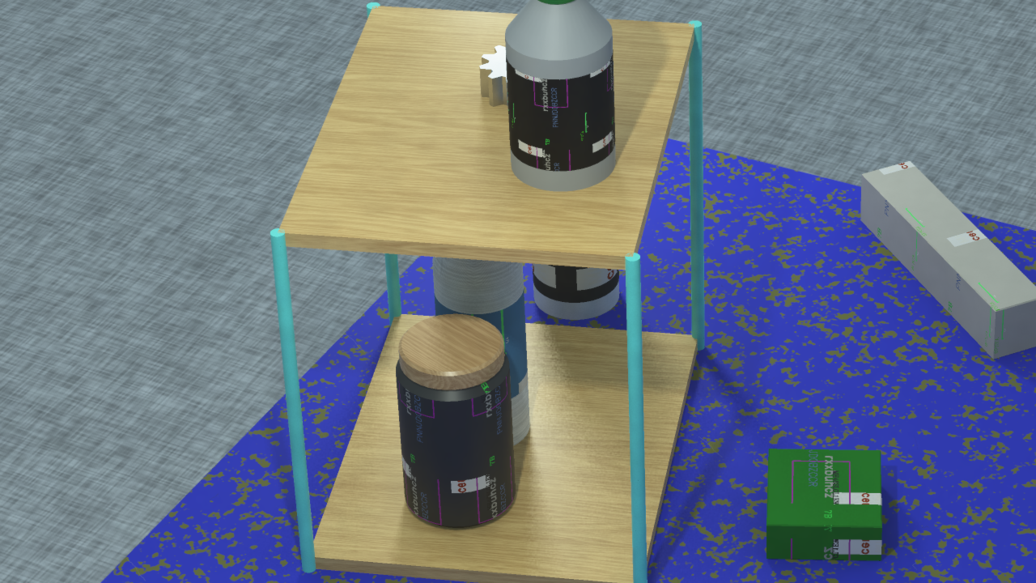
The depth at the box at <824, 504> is 2.24 metres.
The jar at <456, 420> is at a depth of 2.20 metres.
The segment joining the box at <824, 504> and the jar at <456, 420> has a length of 0.25 metres.
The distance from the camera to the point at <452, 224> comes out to 2.10 metres.
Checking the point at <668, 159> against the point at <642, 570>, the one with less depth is the point at <642, 570>.
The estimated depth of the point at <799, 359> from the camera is 2.42 metres.
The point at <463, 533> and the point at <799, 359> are 0.31 metres apart.
